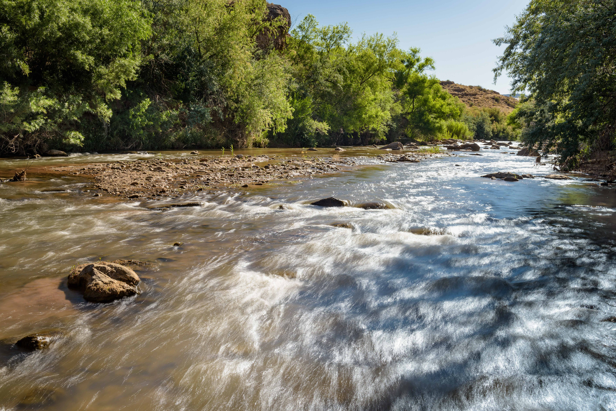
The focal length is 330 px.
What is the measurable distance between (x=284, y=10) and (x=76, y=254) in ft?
144

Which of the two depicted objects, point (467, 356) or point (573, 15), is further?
point (573, 15)

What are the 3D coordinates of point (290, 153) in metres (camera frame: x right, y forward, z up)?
(-1.17, 22.30, 3.49)

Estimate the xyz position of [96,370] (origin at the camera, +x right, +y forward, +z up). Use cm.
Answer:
(-166, 259, -129)

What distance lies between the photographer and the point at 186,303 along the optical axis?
3.69 metres

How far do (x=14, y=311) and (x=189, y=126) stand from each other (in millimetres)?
20102

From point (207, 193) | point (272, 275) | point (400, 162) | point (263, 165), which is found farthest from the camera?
point (400, 162)

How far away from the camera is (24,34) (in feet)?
44.1

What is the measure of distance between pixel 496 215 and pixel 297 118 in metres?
23.9

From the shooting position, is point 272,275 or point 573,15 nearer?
point 272,275

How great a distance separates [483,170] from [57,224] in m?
18.3

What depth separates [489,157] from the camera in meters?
27.0

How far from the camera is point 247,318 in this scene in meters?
3.47

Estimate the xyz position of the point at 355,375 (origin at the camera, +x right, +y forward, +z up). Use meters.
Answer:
(0.38, 2.68, -1.38)

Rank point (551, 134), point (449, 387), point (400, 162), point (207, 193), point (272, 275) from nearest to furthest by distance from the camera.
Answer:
point (449, 387), point (272, 275), point (207, 193), point (551, 134), point (400, 162)

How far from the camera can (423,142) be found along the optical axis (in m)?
51.5

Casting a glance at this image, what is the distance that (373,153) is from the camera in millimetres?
26438

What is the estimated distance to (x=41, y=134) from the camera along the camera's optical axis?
49.0ft

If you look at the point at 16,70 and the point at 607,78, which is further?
the point at 16,70

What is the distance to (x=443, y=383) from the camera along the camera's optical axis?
260cm

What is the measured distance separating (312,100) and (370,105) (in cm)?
680

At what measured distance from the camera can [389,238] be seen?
6152 mm

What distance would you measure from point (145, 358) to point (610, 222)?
30.0 feet
